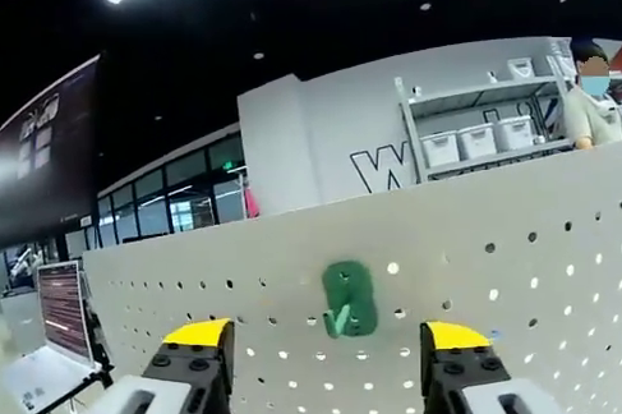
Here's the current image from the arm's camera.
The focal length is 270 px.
<question>open gripper how much for the green hook at x=348, y=298, in cm? Answer in JSON.</question>
<answer>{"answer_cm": 2.6}</answer>
<question>distance camera the green hook at x=348, y=298
[cm] Answer in JSON.</question>
<answer>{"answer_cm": 13.7}</answer>
